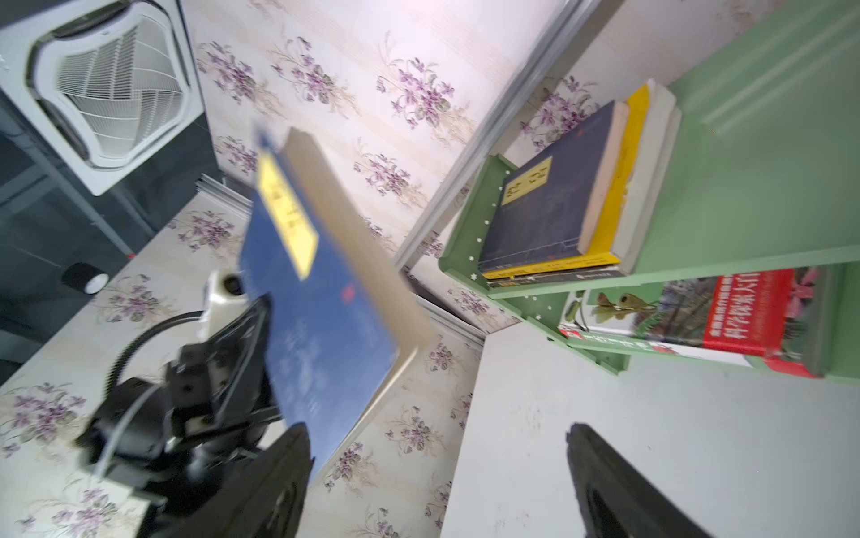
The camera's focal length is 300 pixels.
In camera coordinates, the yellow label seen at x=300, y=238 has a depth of one hundred ninety-seven millimetres.
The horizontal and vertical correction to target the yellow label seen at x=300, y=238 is eighty-eight millimetres left and sixteen millimetres up.
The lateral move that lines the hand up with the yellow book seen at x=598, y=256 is one hundred twenty-one millimetres right.
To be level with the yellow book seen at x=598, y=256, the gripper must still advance one hundred forty-two millimetres.
